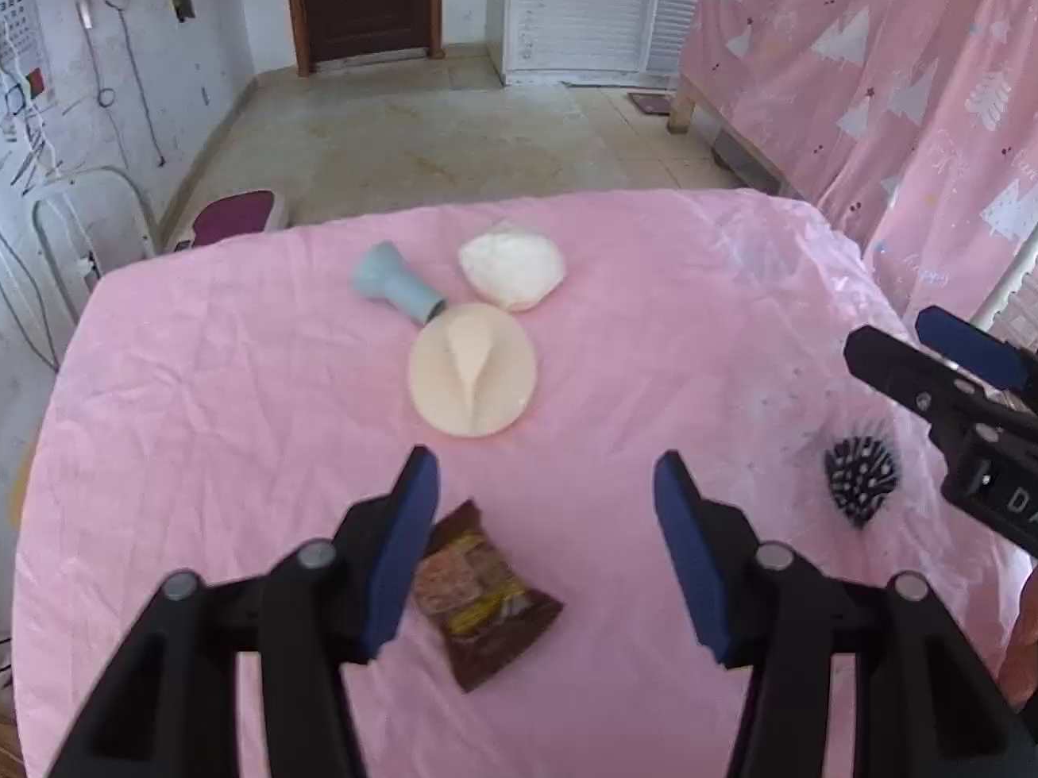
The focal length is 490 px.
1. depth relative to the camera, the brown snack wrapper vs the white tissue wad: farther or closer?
closer
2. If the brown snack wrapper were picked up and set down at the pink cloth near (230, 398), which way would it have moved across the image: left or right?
left
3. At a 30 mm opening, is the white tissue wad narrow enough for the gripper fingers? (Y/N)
N
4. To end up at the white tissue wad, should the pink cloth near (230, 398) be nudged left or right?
right
